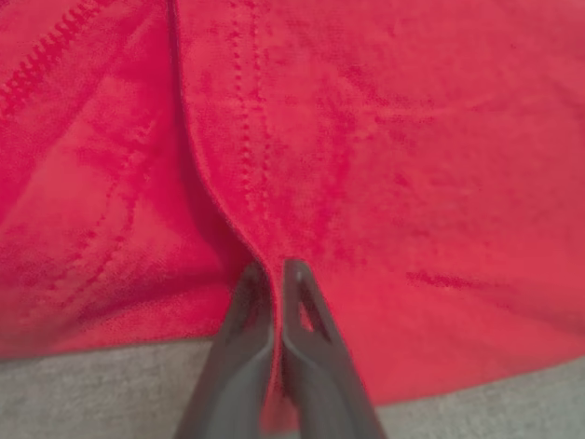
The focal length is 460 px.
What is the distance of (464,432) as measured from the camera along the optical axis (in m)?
0.111

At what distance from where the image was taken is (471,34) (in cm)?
12.4

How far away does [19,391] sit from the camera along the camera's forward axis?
83 millimetres

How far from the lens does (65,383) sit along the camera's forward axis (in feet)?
0.281

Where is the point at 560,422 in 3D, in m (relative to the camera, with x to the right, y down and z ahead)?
(0.073, 0.055, 0.121)

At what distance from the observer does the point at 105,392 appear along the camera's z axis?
88 mm

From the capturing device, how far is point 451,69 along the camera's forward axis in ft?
0.402

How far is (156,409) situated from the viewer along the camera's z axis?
8.9cm

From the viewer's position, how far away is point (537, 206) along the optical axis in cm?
12.5

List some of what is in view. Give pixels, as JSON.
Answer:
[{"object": "garment", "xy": [434, 116]}]
